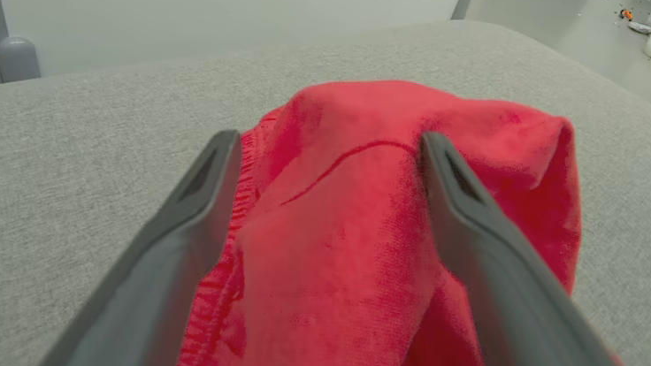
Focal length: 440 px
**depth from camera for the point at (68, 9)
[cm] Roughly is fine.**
Around 52 centimetres.

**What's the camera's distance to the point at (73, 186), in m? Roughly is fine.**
Around 0.21 metres.

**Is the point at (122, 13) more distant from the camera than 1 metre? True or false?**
False.

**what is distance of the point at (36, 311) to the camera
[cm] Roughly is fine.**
Around 17 centimetres.

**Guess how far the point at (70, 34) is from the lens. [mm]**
Around 543 millimetres.

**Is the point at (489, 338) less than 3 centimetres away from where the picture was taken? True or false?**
False.

